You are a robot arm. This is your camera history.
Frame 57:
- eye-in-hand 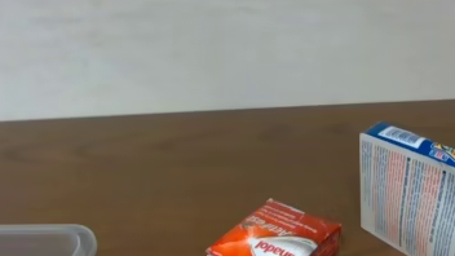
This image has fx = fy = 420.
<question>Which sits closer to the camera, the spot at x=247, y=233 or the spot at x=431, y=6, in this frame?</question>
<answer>The spot at x=247, y=233</answer>
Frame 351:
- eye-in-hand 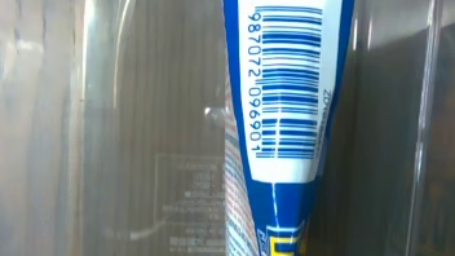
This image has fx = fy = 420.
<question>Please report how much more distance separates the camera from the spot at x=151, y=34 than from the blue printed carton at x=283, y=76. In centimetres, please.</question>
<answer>10.5 cm</answer>
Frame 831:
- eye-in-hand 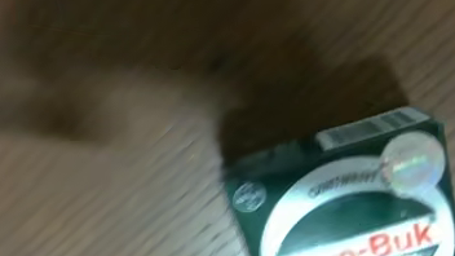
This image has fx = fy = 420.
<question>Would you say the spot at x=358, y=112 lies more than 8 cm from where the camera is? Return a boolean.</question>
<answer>True</answer>
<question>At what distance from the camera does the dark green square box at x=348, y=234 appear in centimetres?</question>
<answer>11.0 cm</answer>
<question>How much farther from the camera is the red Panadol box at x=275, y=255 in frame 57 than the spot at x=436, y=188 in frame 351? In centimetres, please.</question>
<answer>11.4 cm</answer>
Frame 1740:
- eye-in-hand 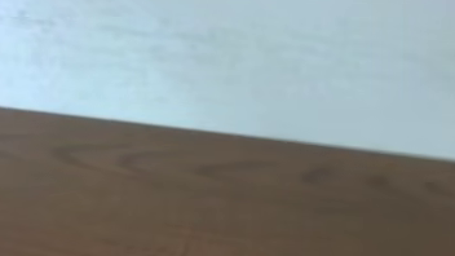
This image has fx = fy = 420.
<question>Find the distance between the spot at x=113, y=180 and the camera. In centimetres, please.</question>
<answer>52.7 cm</answer>
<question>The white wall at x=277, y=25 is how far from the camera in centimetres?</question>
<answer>55.3 cm</answer>
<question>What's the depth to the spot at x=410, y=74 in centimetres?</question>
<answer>54.4 cm</answer>
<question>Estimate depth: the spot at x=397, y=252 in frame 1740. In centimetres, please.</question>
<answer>41.5 cm</answer>
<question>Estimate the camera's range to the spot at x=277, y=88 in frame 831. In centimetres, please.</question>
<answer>13.2 cm</answer>
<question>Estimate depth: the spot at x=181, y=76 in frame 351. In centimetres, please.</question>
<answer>17.9 cm</answer>
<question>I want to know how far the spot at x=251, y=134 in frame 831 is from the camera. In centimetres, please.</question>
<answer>13.5 cm</answer>
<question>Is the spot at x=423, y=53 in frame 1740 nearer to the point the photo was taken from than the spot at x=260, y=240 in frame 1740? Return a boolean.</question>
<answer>False</answer>
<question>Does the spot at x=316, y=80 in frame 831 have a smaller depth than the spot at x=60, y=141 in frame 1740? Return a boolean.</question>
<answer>True</answer>
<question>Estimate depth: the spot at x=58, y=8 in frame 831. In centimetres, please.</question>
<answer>13.1 cm</answer>
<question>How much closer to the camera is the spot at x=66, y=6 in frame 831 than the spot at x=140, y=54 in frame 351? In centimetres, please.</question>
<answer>4.9 cm</answer>
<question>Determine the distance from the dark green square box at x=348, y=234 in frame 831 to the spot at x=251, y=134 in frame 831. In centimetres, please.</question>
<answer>4.5 cm</answer>
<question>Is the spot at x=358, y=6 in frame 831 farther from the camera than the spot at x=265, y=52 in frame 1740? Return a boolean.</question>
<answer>False</answer>
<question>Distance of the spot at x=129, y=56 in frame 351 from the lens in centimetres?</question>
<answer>17.9 cm</answer>
